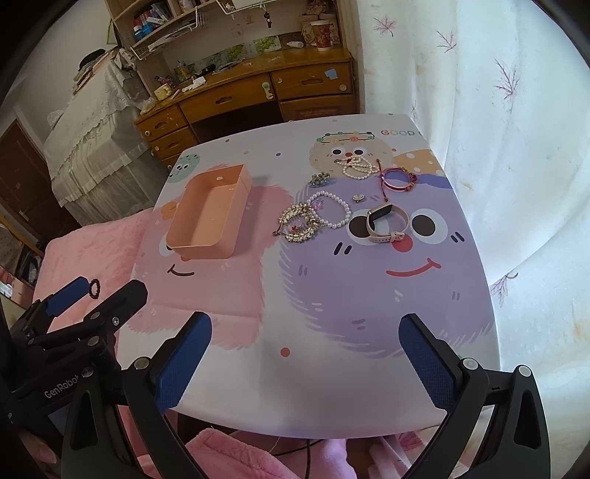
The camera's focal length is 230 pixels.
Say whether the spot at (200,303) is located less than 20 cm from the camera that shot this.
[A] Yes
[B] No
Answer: B
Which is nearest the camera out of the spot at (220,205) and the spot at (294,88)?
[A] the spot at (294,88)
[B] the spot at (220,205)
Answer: B
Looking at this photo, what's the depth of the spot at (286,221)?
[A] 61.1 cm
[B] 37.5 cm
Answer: B
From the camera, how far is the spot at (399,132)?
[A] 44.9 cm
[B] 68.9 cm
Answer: A
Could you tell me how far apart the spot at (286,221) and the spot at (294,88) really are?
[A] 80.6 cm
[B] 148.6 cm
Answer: A
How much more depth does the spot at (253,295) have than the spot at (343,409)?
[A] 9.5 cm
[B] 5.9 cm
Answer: A
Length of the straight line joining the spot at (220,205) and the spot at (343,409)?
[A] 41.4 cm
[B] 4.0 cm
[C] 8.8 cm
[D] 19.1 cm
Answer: A
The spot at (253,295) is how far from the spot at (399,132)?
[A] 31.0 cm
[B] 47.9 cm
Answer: B
